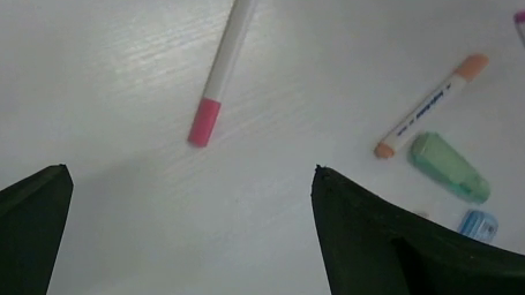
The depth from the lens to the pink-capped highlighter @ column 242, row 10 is 12 inches.
